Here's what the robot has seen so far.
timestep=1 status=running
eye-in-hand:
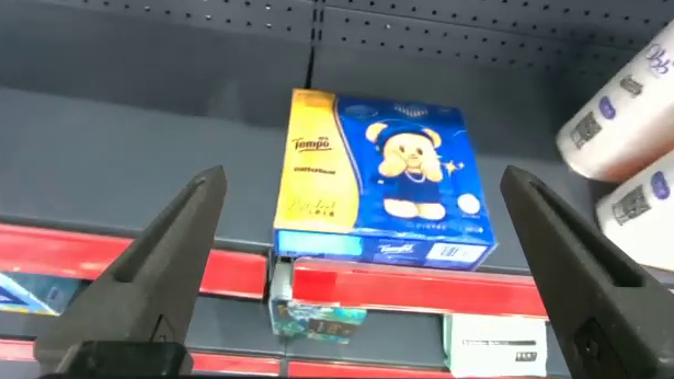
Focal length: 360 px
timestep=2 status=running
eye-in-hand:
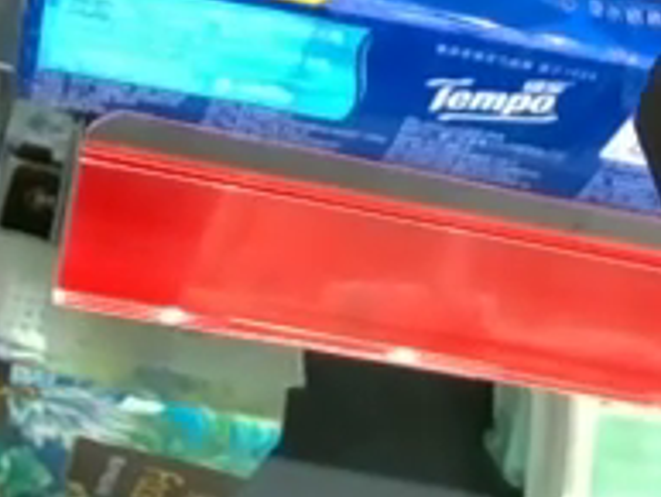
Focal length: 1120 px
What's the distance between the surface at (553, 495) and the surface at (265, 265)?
roughly 431 millimetres
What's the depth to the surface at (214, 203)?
I'd estimate 231 millimetres.
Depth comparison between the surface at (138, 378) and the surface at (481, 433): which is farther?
The surface at (481, 433) is the more distant one.
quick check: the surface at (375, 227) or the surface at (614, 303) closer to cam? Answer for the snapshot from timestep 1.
The surface at (614, 303) is closer.
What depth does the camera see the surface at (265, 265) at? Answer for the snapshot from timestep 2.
Approximately 243 millimetres.
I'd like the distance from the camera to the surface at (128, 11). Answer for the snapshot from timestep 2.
Roughly 192 millimetres.
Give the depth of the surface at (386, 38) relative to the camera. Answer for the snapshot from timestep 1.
It's roughly 454 millimetres from the lens.
